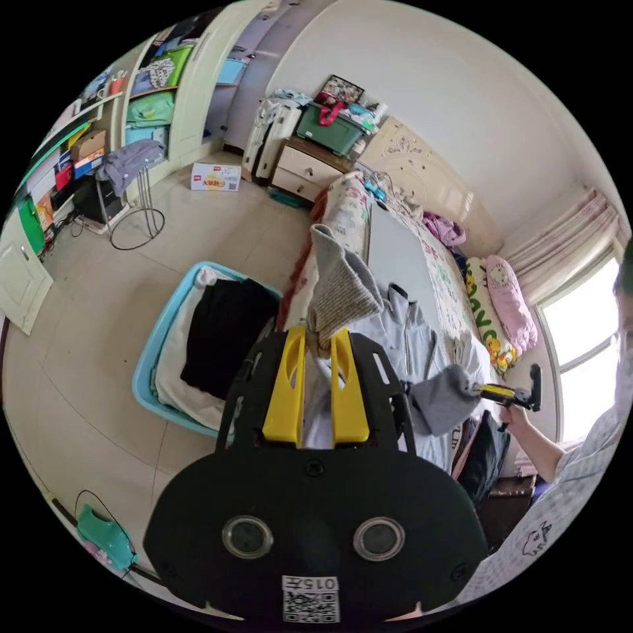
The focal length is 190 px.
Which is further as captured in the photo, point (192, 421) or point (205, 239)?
point (205, 239)

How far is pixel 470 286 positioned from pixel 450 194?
0.804 meters

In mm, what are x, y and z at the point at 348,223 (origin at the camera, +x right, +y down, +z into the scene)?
(118, -396, 672)

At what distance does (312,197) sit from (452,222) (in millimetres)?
1225

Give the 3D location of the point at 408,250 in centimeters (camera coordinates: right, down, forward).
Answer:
(44.6, -36.3, 81.7)

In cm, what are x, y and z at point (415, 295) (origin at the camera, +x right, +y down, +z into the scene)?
(38.2, -11.1, 66.7)

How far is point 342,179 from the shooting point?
920 mm

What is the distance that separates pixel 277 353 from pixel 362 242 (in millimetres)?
662

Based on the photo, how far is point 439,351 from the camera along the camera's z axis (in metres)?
0.585

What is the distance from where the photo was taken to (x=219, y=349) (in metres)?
0.440

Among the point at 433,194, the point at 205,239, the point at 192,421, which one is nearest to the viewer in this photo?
the point at 192,421

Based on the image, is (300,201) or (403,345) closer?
(403,345)

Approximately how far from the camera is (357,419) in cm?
6.6

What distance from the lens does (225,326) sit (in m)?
0.469

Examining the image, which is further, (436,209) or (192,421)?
(436,209)

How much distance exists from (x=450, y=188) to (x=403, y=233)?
886mm

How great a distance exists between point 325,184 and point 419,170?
77.9cm

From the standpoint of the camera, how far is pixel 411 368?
46.9cm

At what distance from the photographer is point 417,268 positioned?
0.781 meters

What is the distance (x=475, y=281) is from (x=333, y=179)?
4.157 ft

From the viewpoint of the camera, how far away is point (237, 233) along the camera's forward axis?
89.7cm

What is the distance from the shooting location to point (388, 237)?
0.760m

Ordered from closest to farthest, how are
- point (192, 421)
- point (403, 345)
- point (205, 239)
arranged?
point (192, 421)
point (403, 345)
point (205, 239)
